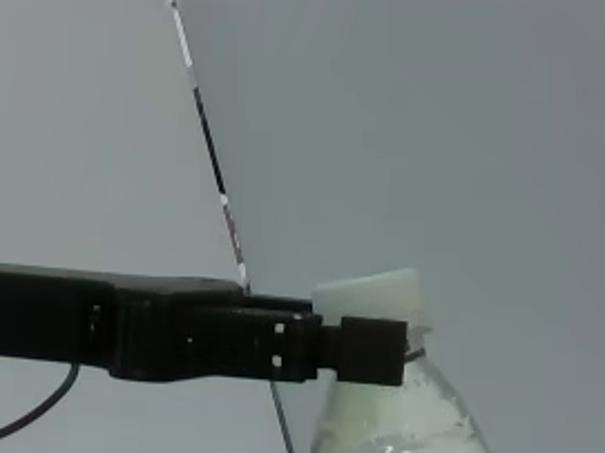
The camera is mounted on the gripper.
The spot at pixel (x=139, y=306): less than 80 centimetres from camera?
Yes.
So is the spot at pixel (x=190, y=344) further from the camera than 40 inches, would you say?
No.
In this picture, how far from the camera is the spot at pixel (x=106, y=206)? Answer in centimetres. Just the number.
91.2
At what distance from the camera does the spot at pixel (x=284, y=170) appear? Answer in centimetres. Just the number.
90.7
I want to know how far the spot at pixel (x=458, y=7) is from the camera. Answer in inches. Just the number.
29.4
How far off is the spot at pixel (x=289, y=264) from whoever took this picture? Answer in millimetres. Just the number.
926
